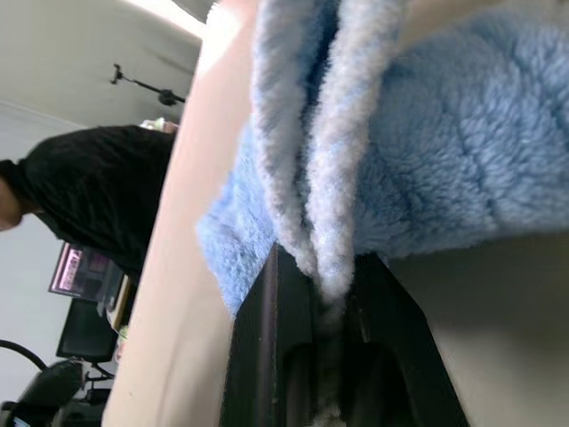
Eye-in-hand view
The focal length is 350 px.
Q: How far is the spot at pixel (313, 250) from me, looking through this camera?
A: 6.5cm
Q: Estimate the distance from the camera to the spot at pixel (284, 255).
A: 6.7cm
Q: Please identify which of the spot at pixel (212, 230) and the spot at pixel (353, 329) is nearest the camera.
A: the spot at pixel (353, 329)
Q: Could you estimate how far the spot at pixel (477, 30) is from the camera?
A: 6.6cm
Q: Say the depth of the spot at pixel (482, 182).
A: 6.5cm
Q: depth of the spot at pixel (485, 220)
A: 6.8cm
